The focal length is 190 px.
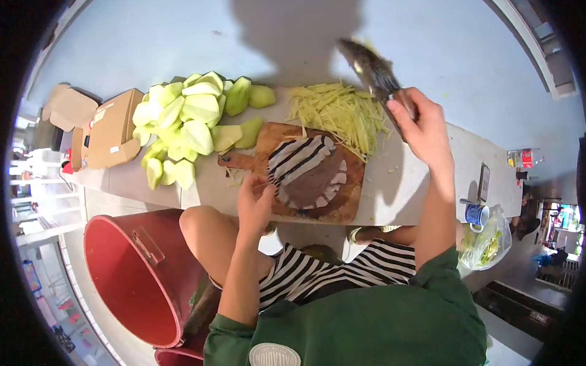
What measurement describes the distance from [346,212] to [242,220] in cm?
28.4

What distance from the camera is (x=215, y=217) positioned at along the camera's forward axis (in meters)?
0.401

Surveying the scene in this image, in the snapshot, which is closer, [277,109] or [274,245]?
[277,109]

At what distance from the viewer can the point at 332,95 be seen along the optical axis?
453 mm

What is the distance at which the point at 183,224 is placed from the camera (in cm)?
34.3

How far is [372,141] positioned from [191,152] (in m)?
0.500

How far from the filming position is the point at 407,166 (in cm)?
52.6

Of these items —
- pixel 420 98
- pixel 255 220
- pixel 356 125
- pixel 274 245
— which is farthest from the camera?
pixel 274 245

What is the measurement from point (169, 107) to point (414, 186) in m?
0.763

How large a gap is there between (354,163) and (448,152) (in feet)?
0.954

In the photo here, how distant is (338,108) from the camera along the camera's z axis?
0.453 metres

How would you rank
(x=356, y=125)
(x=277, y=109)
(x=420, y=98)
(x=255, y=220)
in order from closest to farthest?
(x=420, y=98) < (x=255, y=220) < (x=356, y=125) < (x=277, y=109)

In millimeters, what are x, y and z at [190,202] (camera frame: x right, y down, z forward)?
(-312, 58, 513)

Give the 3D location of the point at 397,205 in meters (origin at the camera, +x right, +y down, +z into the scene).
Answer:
(0.327, 0.070, 0.528)

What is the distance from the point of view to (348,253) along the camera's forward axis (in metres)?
0.855

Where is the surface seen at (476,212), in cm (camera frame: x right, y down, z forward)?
(71.6, 11.9, 47.6)

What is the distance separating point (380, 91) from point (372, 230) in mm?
641

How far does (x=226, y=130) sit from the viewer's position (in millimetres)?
459

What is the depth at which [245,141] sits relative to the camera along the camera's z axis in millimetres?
489

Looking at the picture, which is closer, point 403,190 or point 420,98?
point 420,98

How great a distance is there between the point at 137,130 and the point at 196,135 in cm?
27.3

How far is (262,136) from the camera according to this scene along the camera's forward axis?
47.9 centimetres

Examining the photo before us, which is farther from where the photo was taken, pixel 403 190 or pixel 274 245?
pixel 274 245
